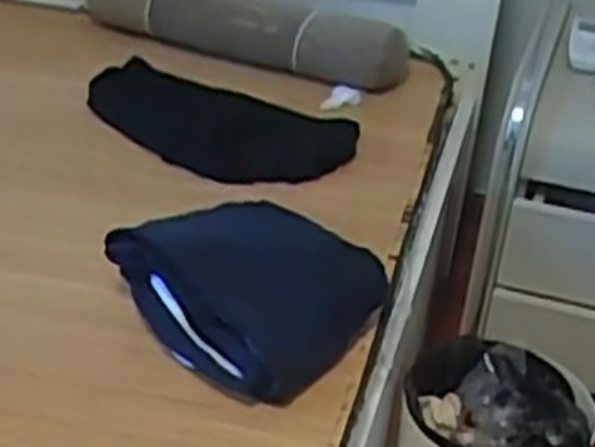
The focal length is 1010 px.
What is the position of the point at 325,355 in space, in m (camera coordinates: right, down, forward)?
(0.027, 0.125, 0.950)

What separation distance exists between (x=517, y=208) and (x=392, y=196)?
0.223 m

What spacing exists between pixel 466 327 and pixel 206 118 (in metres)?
0.468

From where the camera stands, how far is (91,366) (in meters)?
0.932

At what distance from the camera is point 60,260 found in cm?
106.5

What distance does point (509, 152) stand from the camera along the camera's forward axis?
1.403 meters

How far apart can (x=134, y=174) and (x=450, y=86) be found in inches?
21.15

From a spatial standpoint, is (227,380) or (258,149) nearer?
(227,380)

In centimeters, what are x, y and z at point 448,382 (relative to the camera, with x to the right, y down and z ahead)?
(18.0, 18.9, 120.2)

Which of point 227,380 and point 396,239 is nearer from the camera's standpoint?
point 227,380

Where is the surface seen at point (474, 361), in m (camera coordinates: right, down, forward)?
(0.210, 0.165, 1.204)

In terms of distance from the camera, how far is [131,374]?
3.016 ft

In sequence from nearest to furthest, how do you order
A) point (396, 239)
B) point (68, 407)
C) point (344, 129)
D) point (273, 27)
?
point (68, 407), point (396, 239), point (344, 129), point (273, 27)

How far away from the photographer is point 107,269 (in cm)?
103.9

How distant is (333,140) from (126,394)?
567 mm

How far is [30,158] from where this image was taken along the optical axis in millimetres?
1223

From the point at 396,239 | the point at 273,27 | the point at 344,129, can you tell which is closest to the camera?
the point at 396,239

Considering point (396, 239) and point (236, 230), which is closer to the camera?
point (236, 230)

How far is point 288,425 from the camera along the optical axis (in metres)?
0.876

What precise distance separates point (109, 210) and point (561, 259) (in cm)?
59.5

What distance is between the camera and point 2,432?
0.863 metres

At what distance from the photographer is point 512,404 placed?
121.4 centimetres
